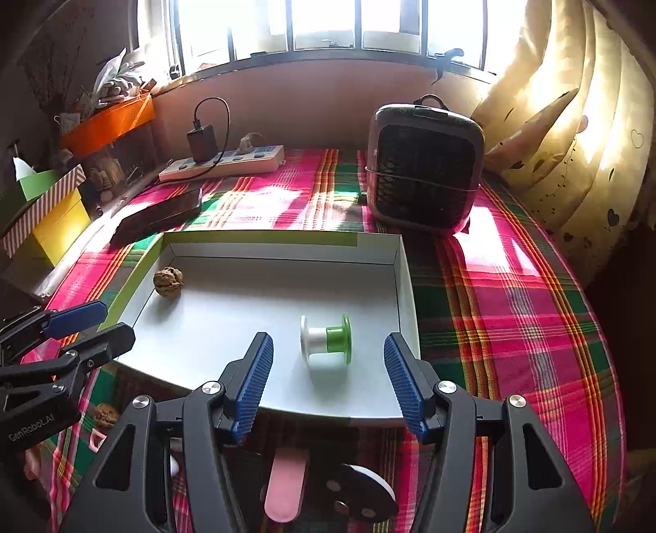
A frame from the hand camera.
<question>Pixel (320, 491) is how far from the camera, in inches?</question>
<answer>approximately 4.3 in</answer>
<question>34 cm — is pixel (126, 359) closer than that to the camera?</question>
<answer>yep</answer>
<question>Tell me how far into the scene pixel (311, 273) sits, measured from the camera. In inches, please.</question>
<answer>approximately 8.9 in</answer>
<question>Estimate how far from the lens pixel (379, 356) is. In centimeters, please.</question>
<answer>approximately 16.9 cm</answer>
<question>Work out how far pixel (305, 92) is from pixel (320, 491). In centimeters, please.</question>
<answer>approximately 60.1 cm</answer>
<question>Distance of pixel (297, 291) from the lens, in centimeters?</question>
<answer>approximately 21.2 cm</answer>
